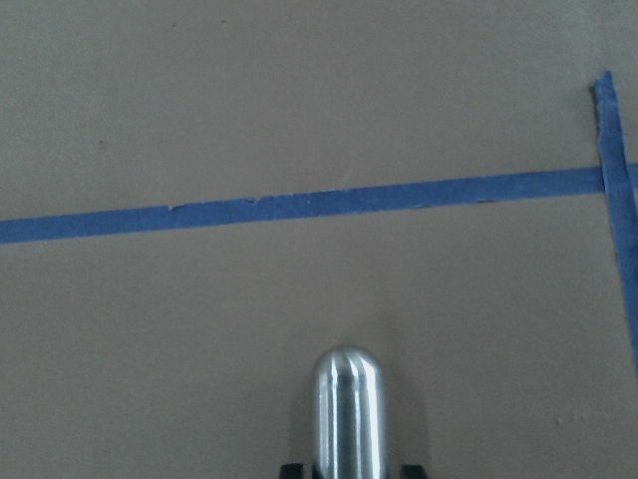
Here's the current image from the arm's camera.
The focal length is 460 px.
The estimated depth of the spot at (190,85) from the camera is 7.5 inches.
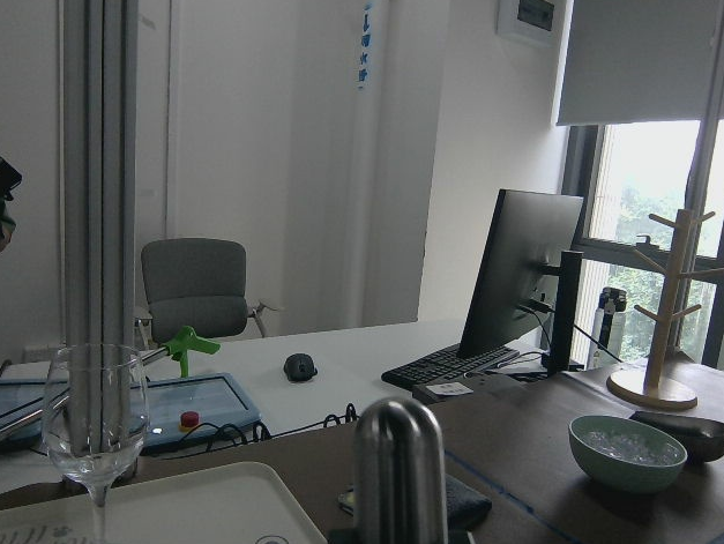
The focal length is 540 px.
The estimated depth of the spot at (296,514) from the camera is 21.5 inches.
